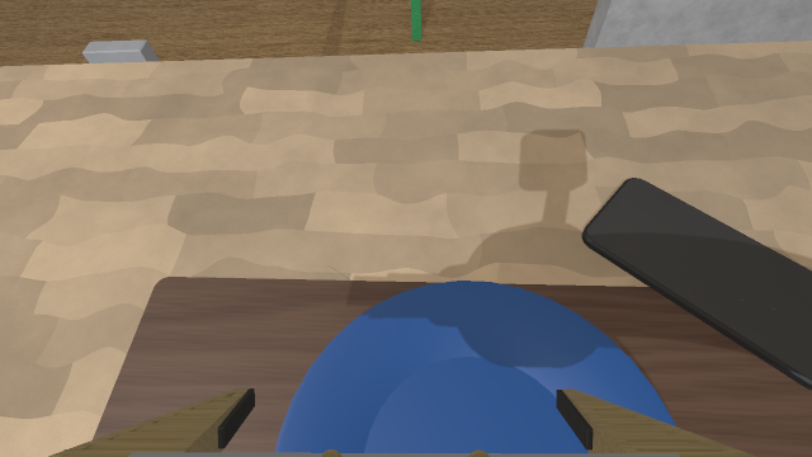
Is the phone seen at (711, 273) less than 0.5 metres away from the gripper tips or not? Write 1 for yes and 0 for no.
1
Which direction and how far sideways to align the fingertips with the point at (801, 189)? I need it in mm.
Right by 290 millimetres
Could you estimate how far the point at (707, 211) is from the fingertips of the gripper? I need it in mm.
277 millimetres
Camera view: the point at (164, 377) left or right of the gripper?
Left
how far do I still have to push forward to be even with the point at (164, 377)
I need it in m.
0.106 metres
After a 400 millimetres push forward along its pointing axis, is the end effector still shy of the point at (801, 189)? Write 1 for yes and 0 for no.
0
